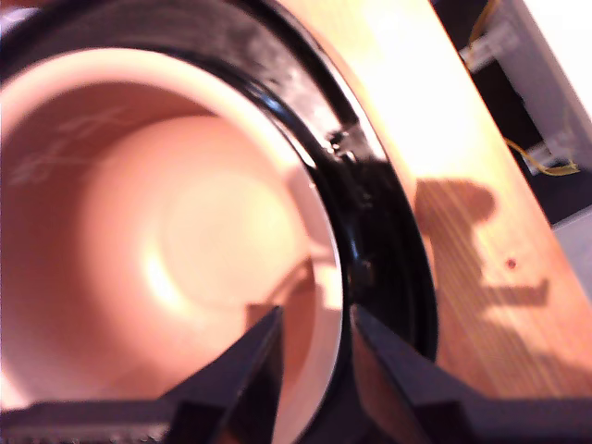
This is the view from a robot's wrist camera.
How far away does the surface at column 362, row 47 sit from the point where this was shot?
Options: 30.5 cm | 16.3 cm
30.5 cm
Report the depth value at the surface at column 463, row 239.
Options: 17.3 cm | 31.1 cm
31.1 cm
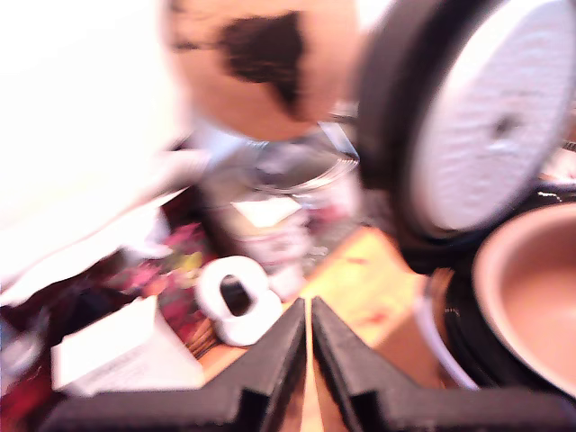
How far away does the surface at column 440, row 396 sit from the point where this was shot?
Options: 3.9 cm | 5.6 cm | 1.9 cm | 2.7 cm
5.6 cm
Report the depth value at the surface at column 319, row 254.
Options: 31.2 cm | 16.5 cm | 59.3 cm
59.3 cm
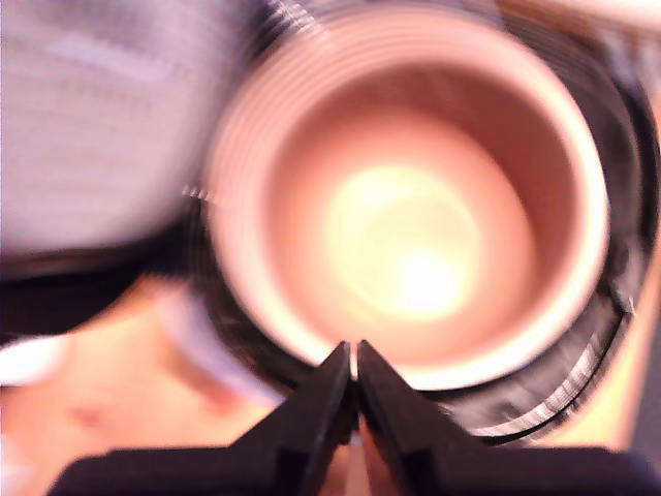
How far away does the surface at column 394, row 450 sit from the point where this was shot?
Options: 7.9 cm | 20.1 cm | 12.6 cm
7.9 cm
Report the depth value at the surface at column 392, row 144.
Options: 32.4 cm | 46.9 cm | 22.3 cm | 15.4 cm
32.4 cm
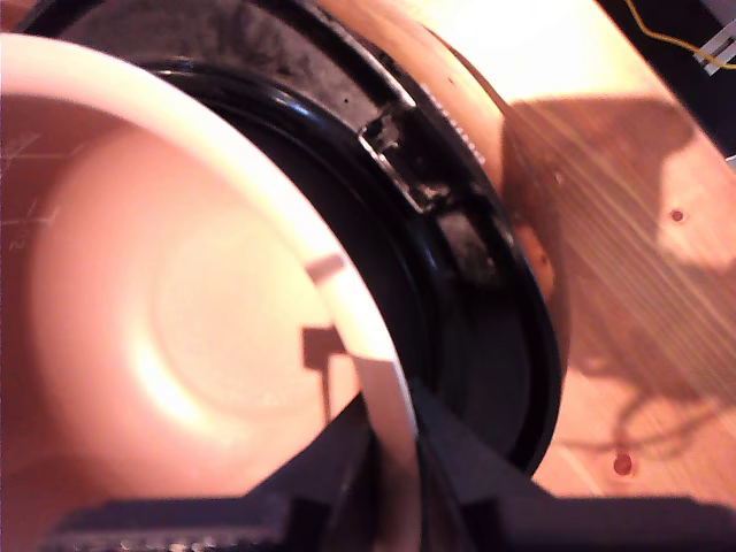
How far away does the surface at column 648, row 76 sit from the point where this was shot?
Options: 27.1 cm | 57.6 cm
27.1 cm
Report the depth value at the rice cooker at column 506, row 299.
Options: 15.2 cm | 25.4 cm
15.2 cm
